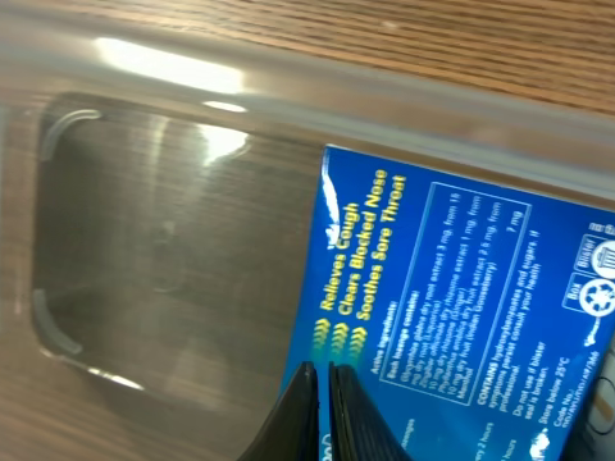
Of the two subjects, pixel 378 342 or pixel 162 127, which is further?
pixel 162 127

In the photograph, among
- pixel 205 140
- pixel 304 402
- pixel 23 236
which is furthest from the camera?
pixel 23 236

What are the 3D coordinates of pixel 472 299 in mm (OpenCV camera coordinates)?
(37, 15, 90)

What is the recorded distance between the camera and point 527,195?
8.6 cm

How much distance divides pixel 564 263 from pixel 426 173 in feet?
0.116

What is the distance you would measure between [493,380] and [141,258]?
12.9 centimetres

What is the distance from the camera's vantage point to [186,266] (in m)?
0.158

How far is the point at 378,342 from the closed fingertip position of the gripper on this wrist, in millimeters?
14

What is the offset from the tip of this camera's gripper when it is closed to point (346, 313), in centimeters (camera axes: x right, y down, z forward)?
(0.3, -1.5, 0.1)

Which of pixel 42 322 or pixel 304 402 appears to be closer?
pixel 304 402

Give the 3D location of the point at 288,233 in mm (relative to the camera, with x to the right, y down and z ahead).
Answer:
(-6, 1, 146)

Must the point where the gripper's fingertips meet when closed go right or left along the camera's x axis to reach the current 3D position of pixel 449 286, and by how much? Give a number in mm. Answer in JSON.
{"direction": "right", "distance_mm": 26}

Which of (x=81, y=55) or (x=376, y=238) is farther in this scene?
(x=81, y=55)

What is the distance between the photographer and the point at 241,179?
147mm

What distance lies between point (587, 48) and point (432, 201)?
75mm

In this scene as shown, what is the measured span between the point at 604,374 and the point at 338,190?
77 millimetres

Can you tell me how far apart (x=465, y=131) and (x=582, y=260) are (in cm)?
5.6

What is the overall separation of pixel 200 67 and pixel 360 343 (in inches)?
4.17

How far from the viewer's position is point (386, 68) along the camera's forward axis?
5.07 inches

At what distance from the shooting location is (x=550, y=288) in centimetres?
8.7

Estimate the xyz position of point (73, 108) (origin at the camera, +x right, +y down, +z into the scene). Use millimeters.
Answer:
(-86, -45, 158)

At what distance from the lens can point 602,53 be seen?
114 millimetres

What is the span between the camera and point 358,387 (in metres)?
0.077

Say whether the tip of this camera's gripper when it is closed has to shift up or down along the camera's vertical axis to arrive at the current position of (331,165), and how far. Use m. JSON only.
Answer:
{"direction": "up", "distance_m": 0.049}

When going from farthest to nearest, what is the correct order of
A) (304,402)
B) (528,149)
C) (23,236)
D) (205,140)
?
(23,236) → (205,140) → (528,149) → (304,402)

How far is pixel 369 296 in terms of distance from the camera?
95 millimetres

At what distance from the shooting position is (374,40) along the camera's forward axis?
0.421 ft
